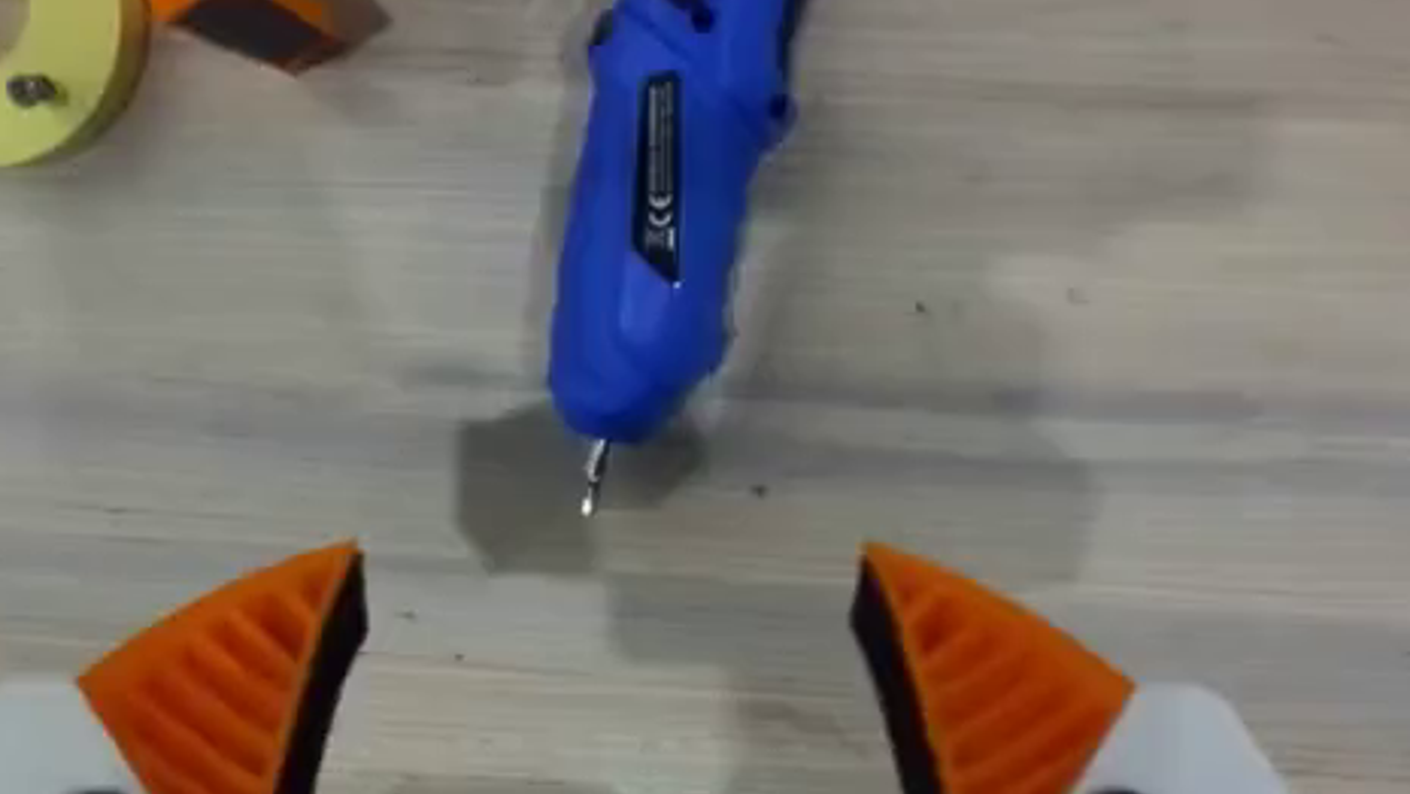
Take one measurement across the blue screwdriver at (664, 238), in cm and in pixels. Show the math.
Physical span ≈ 4.6 cm
Edges: (568, 225), (739, 249)
Apparent span = √((739 − 568)² + (249 − 225)²) = 173 px
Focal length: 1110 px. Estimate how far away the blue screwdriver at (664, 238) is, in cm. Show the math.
Depth = focal length × physical span ÷ apparent span = 1110 × 4.6 ÷ 173 = 29.5 cm
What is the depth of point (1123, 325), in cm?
32.9
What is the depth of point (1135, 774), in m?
0.120
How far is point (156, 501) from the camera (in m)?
0.361
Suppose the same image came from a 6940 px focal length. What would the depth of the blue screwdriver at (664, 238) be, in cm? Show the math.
Depth = focal length × physical span ÷ apparent span = 6940 × 4.6 ÷ 173 = 184.5 cm
